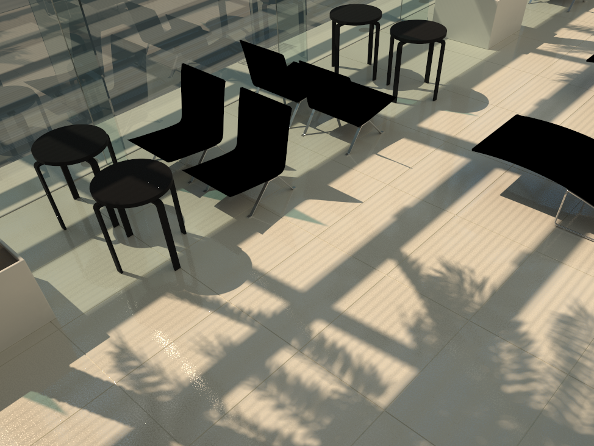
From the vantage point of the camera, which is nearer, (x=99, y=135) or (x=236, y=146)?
(x=99, y=135)

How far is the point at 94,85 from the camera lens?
18.1 feet

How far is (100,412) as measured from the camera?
11.9ft

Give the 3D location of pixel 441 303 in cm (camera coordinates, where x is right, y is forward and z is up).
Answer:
(120, 437, -66)

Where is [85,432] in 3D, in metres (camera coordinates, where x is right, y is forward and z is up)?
(-1.47, 3.51, -1.44)

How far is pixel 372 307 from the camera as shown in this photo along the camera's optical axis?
436cm

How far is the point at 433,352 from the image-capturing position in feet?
13.0

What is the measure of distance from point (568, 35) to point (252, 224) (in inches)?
252

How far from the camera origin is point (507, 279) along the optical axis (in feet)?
15.0

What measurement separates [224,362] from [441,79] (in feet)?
17.8

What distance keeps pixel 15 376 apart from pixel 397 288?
123 inches

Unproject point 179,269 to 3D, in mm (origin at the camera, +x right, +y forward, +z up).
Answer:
(-1062, 4819, -425)

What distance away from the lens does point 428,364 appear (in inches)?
152

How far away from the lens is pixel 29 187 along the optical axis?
18.7 ft

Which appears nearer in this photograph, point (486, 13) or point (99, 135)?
point (99, 135)

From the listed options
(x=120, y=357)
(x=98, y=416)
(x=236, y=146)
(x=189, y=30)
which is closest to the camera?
(x=98, y=416)

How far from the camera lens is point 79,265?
4.92m

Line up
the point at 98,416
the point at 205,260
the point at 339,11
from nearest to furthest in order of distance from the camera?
the point at 98,416
the point at 205,260
the point at 339,11

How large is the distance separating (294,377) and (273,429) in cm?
46

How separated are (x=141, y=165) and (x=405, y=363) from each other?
2.79 metres

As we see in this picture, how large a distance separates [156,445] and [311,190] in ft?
10.3

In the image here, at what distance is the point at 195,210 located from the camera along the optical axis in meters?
5.53

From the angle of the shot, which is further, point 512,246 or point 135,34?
point 135,34
